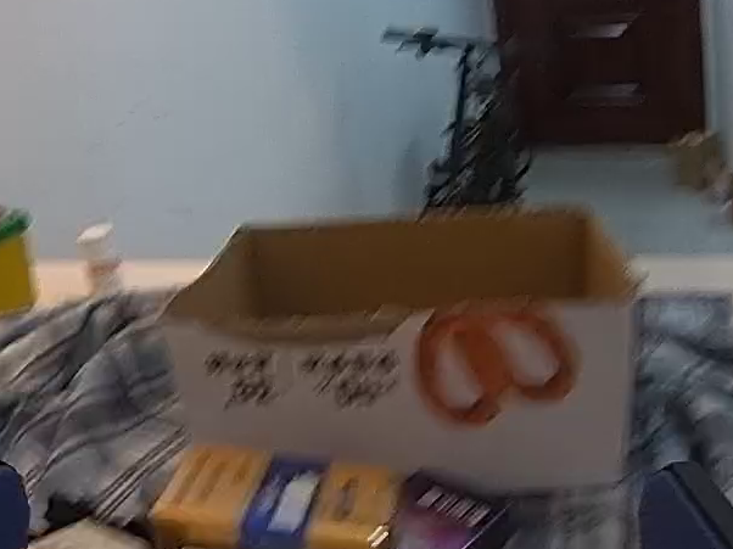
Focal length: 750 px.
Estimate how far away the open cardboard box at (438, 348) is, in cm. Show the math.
Physical span ≈ 20.3 cm
Edge pixels: (169, 348), (633, 348)
Span in the image = 633 − 169 = 464 px
Depth = focal length × physical span / span in the image = 750 × 20.3 / 464 = 32.8 cm
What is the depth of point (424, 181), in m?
2.837
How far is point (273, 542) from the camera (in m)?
0.250
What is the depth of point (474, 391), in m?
0.310
